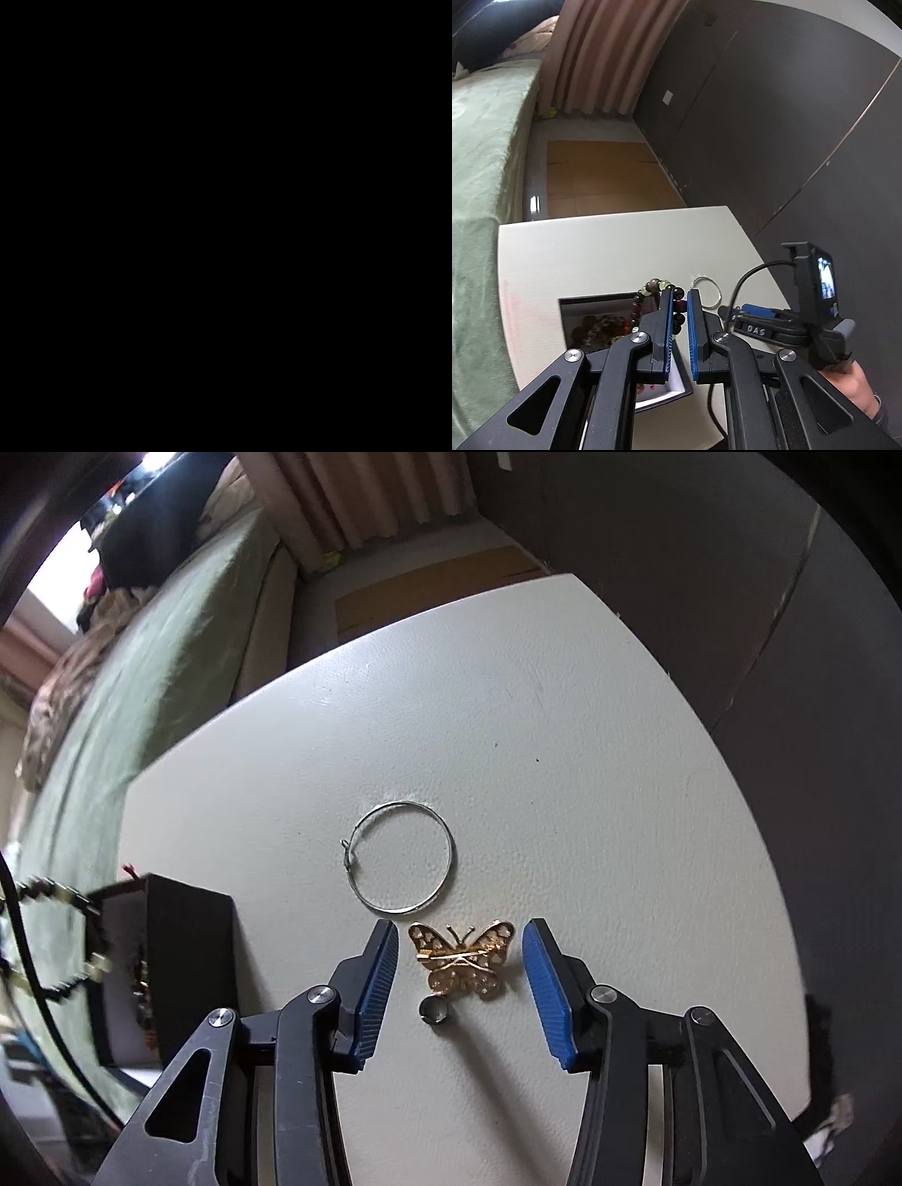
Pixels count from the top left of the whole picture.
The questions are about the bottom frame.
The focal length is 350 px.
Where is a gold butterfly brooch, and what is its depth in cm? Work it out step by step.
Location: (463, 960)
Edges: (418, 962), (506, 959)
Span in the image = √((506 − 418)² + (962 − 959)²) = 88 px
Physical span ≈ 3.4 cm
Distance = focal length × physical span ÷ span in the image = 350 × 3.4 ÷ 88 = 13.5 cm
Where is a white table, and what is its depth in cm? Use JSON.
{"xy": [563, 734], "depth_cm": 14.9}
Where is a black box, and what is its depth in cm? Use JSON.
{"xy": [169, 960], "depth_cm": 10.8}
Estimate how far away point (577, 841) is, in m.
0.134
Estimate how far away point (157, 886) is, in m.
0.111
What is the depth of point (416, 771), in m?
0.160
